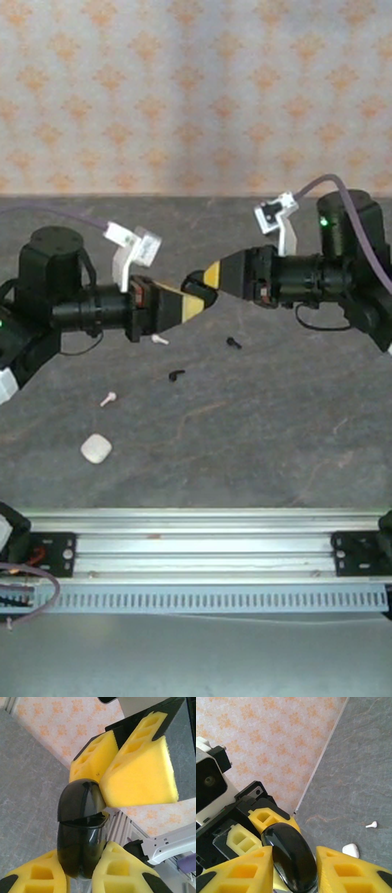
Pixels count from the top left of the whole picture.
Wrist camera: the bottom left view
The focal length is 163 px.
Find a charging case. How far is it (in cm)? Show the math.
Location: (81, 851)
Edges: (82, 877), (84, 779)
Size in the image = √((84 - 82)² + (877 - 779)²) = 98 px
Actual size ≈ 4.4 cm
Depth = focal length × actual size / size in the image = 163 × 4.4 / 98 = 7.3 cm
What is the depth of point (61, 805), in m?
0.074
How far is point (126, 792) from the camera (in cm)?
8.1
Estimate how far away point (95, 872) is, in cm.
6.2
